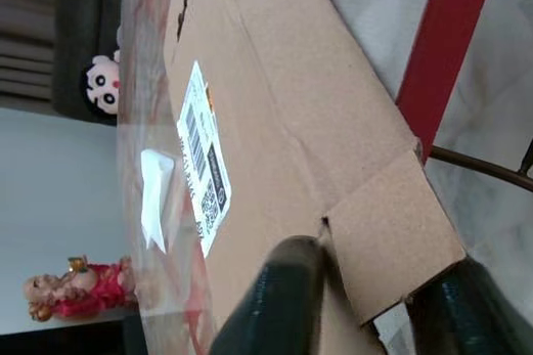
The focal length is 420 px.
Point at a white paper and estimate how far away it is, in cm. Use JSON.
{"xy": [158, 166], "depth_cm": 33.3}
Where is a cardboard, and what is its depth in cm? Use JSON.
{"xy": [319, 145], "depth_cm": 10.8}
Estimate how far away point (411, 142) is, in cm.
8.7
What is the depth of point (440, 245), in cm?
7.1
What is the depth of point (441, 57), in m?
0.097
